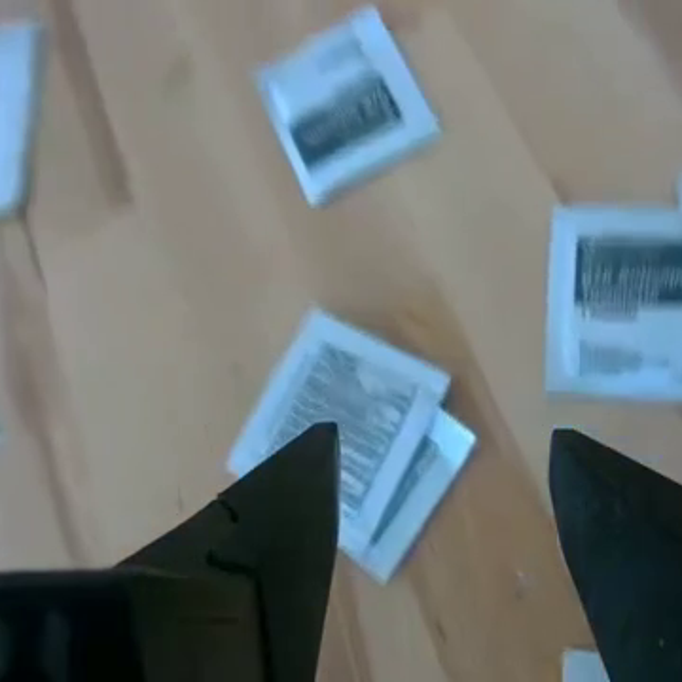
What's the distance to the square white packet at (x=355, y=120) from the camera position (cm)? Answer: In camera coordinates, the square white packet at (x=355, y=120) has a depth of 20.7cm.
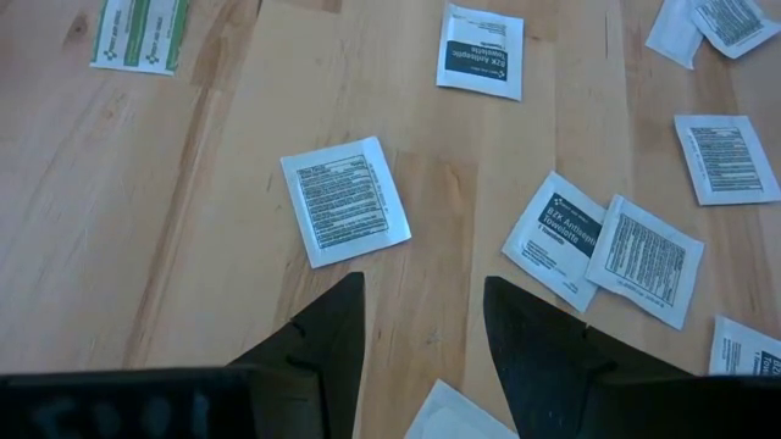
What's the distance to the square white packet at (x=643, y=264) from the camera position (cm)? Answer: In camera coordinates, the square white packet at (x=643, y=264) has a depth of 20.3cm.
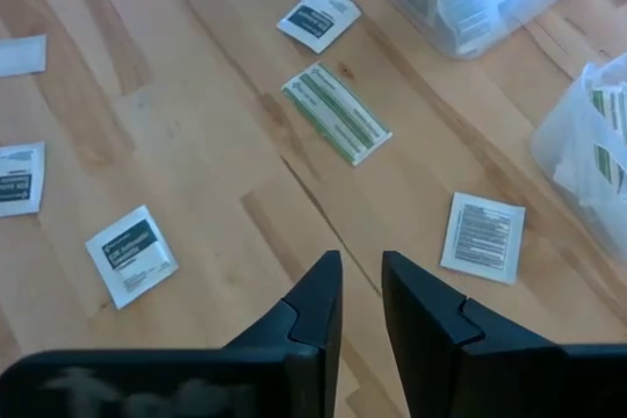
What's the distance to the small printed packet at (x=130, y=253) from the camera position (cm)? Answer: In camera coordinates, the small printed packet at (x=130, y=253) has a depth of 26.7cm.
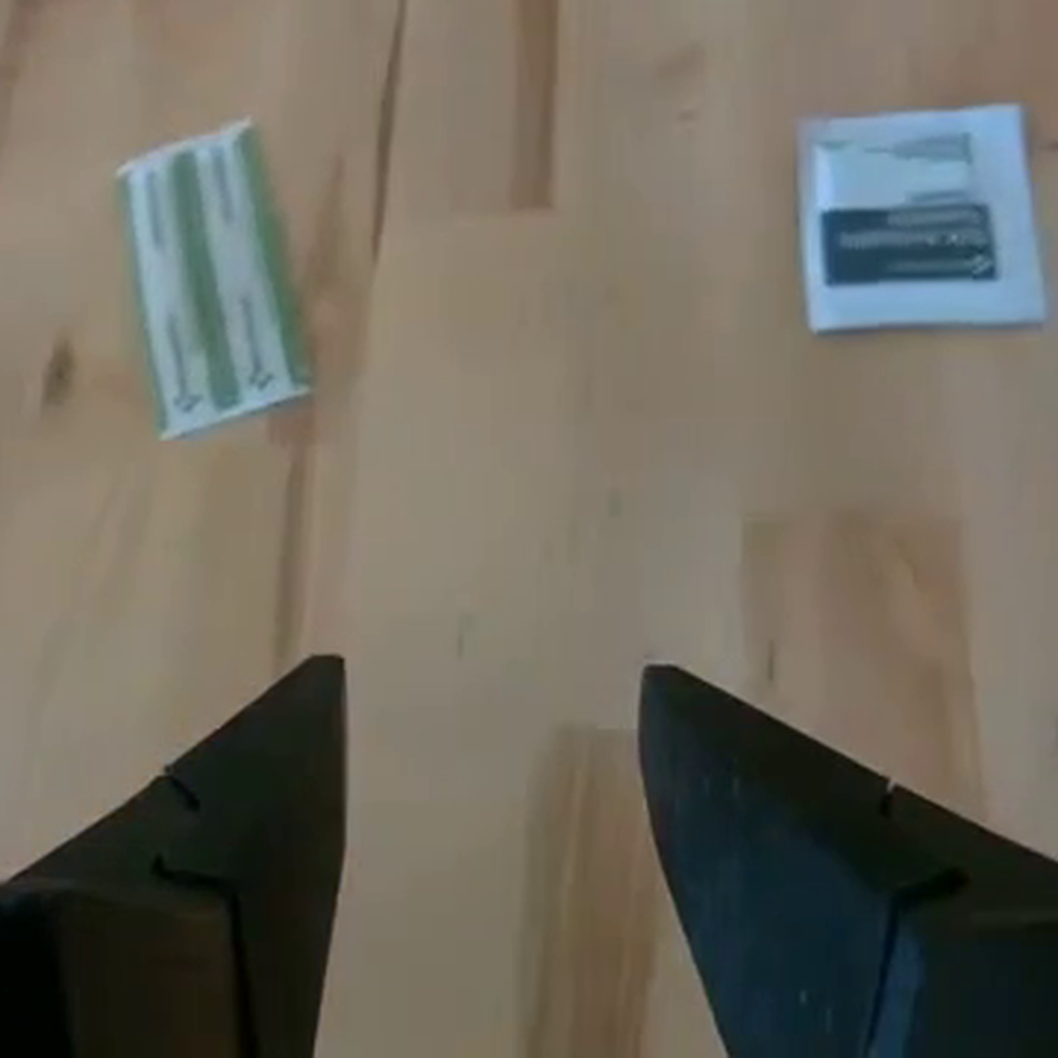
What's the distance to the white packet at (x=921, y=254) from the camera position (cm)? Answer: In camera coordinates, the white packet at (x=921, y=254) has a depth of 21.5cm.
